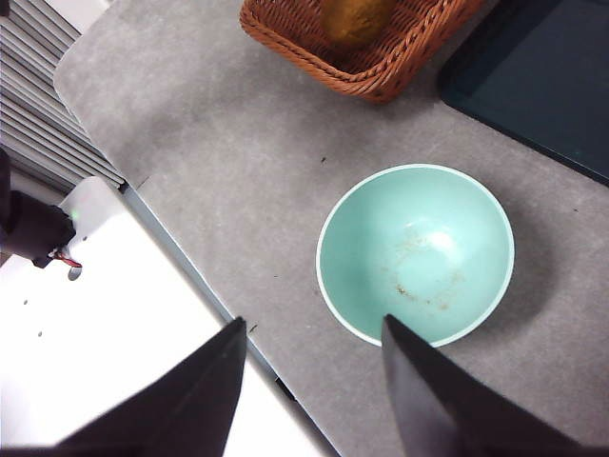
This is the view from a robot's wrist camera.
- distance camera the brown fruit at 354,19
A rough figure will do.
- Roughly 14 inches.
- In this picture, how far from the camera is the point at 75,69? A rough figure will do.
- Roughly 24 inches.
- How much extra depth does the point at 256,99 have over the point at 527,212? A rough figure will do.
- Roughly 6 inches.
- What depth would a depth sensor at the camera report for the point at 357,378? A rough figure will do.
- Roughly 12 inches.
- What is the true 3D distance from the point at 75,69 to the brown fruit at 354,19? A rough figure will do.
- Roughly 17 inches.
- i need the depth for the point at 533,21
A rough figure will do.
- Roughly 14 inches.
